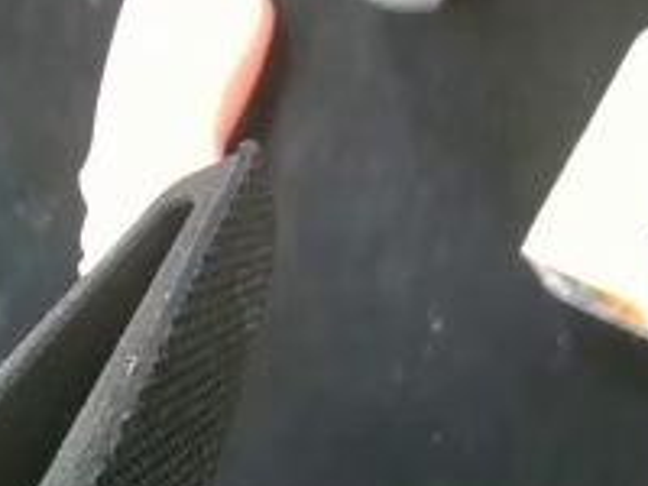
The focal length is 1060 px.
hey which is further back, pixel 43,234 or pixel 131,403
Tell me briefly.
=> Pixel 43,234, it's more distant.
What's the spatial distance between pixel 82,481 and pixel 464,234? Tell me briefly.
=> Around 0.271 meters, point to point.
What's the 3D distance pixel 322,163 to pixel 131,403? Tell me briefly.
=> approx 0.294 meters
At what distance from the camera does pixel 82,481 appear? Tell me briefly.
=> About 0.087 meters from the camera.
